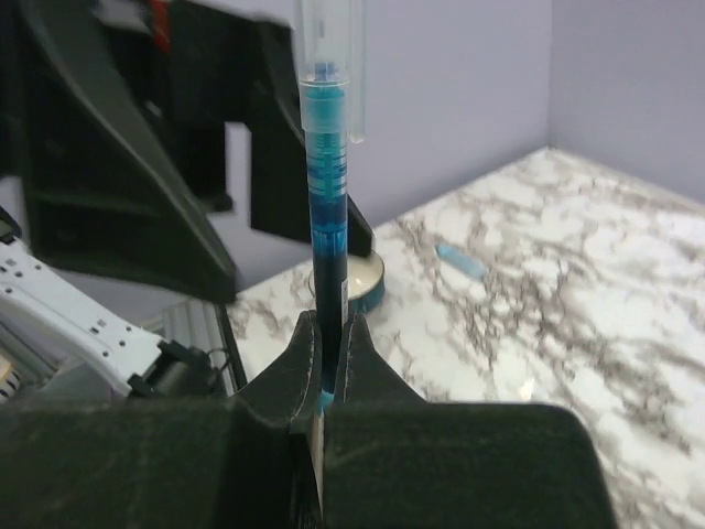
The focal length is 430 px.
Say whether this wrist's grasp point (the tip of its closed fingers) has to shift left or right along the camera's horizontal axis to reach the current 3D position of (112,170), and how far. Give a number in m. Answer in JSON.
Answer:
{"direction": "left", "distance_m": 0.067}

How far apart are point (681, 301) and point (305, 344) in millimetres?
601

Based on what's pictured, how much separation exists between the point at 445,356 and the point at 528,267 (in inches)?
7.88

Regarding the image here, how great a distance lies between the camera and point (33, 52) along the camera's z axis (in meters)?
0.123

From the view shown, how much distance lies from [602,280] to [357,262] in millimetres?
346

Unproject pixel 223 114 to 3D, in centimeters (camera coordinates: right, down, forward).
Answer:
(-6.1, -7.0, 19.7)

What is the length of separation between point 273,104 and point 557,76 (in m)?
0.798

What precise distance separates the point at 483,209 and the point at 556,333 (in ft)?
0.970

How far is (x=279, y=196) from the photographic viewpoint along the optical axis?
20.2 centimetres

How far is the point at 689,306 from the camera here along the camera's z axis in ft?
1.739

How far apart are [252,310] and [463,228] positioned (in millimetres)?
384

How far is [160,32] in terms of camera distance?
168 millimetres

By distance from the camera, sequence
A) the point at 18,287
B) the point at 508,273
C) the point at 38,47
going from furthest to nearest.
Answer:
the point at 508,273 > the point at 18,287 > the point at 38,47

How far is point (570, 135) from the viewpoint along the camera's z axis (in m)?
0.846

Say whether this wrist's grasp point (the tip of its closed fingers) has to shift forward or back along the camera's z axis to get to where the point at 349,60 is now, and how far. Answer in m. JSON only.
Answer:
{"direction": "back", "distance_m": 0.058}

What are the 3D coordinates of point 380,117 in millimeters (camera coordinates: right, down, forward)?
(43, -256, 739)

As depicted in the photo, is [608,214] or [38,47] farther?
[608,214]

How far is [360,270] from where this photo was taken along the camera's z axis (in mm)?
655

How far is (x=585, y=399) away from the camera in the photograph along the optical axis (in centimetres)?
47.4

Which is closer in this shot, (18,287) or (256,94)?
(256,94)

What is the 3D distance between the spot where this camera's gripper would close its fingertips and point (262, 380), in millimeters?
61

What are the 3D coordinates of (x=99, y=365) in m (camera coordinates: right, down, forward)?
(-0.264, 0.101, 0.442)

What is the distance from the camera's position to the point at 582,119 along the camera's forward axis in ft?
2.629

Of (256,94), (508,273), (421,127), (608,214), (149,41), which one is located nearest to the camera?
(149,41)

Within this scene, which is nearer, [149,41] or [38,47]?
[38,47]

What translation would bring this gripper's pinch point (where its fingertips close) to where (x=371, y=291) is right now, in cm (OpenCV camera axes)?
(2.9, 1.4, 45.4)

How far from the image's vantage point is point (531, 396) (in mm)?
493
